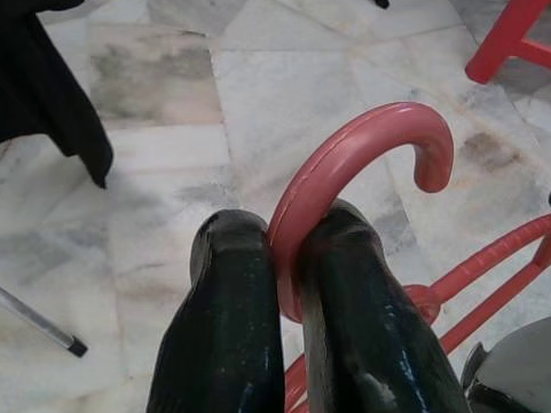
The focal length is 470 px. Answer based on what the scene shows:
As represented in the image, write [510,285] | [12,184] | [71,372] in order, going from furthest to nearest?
[12,184] → [71,372] → [510,285]

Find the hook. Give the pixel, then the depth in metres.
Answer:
(361, 158), 0.082 metres

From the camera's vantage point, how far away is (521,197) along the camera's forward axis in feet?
3.08

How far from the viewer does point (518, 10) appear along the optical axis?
93.2 centimetres

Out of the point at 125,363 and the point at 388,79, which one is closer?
the point at 125,363

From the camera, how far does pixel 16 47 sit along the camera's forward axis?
1.770 ft

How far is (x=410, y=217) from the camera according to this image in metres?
0.92

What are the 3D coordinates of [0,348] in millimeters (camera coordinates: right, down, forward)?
(-511, 264, 825)

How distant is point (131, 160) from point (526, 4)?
86.6cm

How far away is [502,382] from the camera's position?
1.238 ft

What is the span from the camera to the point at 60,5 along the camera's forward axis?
495 mm

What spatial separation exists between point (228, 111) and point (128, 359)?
566 millimetres

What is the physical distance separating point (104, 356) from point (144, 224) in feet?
0.86

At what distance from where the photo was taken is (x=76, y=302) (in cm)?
86.2

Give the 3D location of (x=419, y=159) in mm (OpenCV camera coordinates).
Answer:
(32, -10, 103)

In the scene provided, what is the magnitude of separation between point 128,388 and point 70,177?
1.531ft

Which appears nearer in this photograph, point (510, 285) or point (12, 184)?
point (510, 285)

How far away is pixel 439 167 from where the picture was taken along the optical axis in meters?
0.10
